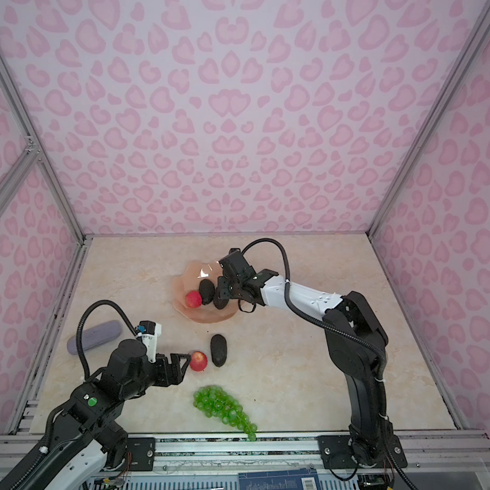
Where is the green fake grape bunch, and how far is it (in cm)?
(211, 400), 79.4 cm
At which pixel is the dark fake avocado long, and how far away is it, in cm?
(207, 289), 102.5 cm
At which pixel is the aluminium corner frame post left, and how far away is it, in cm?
(67, 203), 113.2 cm
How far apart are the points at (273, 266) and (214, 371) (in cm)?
45.0
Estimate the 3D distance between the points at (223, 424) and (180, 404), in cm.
13.2
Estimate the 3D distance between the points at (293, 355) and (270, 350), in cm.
7.0
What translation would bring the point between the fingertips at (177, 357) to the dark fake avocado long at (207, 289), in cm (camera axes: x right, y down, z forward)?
7.5, -15.2, 24.4
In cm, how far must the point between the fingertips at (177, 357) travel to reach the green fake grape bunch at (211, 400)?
14.5
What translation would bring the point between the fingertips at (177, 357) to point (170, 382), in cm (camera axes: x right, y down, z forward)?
-0.3, 2.2, -10.4
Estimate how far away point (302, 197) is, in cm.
113.7
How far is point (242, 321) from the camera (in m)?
0.987
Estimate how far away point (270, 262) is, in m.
1.141
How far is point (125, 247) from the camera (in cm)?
121.1
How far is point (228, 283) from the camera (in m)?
0.879
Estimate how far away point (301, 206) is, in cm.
117.2
